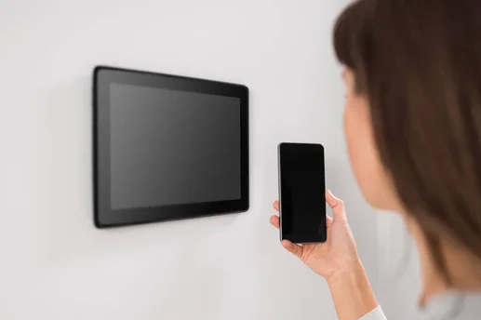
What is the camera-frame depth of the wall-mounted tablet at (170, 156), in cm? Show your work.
Edges: (164, 73), (164, 221)
True span across the line of sight ≈ 24.7 cm
Span in the image = 221 − 73 = 148 px
Focal length ≈ 470 px
Depth = focal length × true span ÷ span in the image = 470 × 24.7 ÷ 148 = 78.4 cm
